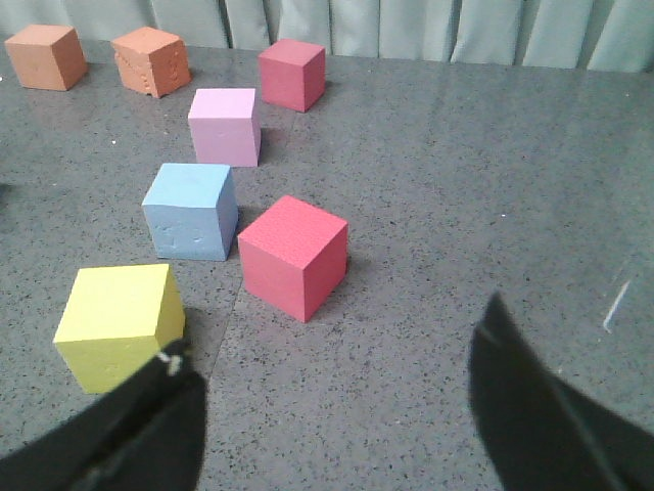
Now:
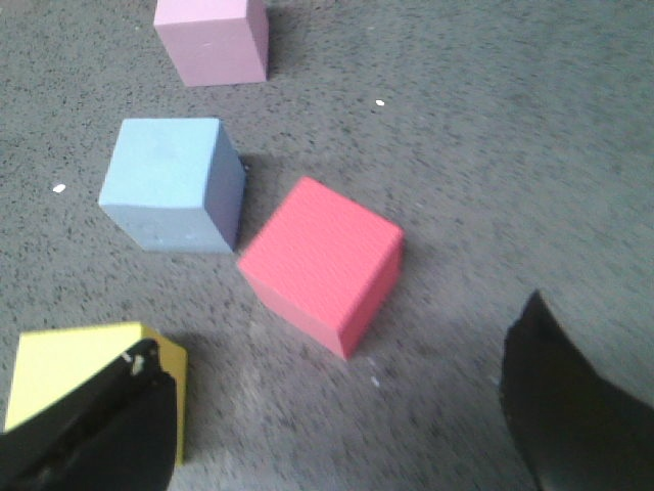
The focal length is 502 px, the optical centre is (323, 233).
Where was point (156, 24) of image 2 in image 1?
[190, 117]
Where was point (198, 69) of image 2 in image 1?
[211, 152]
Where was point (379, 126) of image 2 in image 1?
[335, 194]
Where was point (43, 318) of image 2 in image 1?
hidden
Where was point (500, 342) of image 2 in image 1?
[414, 314]
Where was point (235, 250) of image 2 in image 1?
[228, 256]
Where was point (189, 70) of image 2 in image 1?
[204, 153]
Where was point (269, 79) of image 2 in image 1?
[259, 165]
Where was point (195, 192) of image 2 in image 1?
[212, 200]
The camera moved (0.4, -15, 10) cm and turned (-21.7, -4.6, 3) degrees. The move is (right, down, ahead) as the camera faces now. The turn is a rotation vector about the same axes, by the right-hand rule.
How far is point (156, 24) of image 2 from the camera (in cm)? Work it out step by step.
Same point in image 1: (190, 117)
Lens distortion: small
With the camera's turn undone = (190, 117) rotated by (21.7, 4.6, -3) degrees = (201, -102)
Shift in y = -102 - 24 = -126 px
Pixels from centre = -102 - 233 = -335 px
Depth = (focal length * move down - pixels from centre * move ahead) / shift = (502 * (-15) - (-335) * 10) / (-126) = (-7530 - (-3350)) / (-126) = -4180 / (-126) = 33.2 cm
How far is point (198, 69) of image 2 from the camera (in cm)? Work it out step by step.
Same point in image 1: (211, 152)
Lens distortion: small
With the camera's turn undone = (211, 152) rotated by (21.7, 4.6, -3) degrees = (230, -57)
Shift in y = -57 - 69 = -126 px
Pixels from centre = -57 - 233 = -290 px
Depth = (focal length * move down - pixels from centre * move ahead) / shift = (502 * (-15) - (-290) * 10) / (-126) = (-7530 - (-2900)) / (-126) = -4630 / (-126) = 36.7 cm
